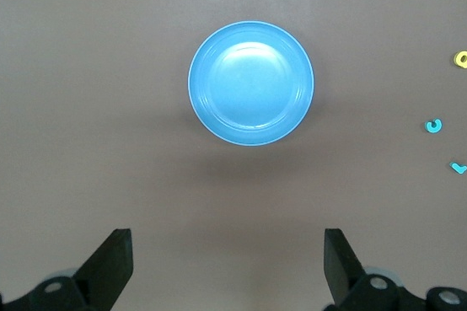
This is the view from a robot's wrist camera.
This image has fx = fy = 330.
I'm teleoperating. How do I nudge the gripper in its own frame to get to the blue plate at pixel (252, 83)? 1.4 cm right, 7.6 cm up, 37.9 cm forward.
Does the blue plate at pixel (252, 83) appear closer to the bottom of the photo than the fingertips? No.
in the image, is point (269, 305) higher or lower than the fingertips Lower.
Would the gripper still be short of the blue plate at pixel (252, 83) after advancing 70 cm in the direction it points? No.
